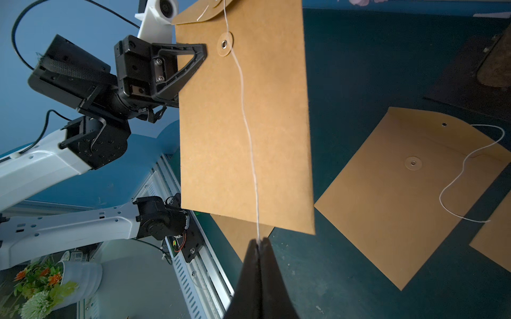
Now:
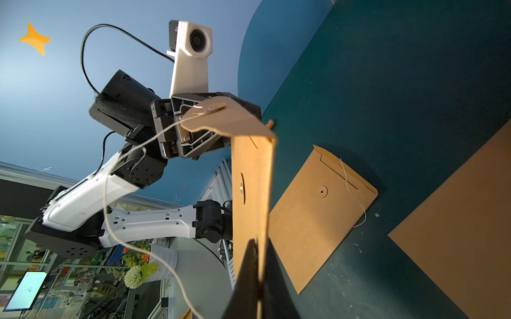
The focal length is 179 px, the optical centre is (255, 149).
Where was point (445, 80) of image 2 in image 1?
[349, 96]
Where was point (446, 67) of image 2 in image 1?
[350, 88]
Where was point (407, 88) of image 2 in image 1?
[327, 99]
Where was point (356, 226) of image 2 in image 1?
hidden
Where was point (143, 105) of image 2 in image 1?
moved
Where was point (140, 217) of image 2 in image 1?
[61, 224]
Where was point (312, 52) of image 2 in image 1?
hidden
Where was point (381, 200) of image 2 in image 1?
hidden
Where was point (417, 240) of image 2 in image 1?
[331, 210]
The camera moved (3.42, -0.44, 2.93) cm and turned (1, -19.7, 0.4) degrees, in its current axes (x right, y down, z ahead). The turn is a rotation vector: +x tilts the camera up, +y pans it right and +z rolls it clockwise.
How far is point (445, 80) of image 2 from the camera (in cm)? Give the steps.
In image 1: (349, 96)
Lens distortion: small
Corrected for the turn = (349, 96) rotated by (-1, 19.7, -0.4) degrees = (448, 83)
Shift in x = 448 − 445 = 3 px, too small to triangulate
Depth ≈ 30.2 cm
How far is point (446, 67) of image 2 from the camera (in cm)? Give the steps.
In image 1: (350, 88)
Lens distortion: small, but non-square pixels can throw off triangulation
Depth ≈ 30.6 cm
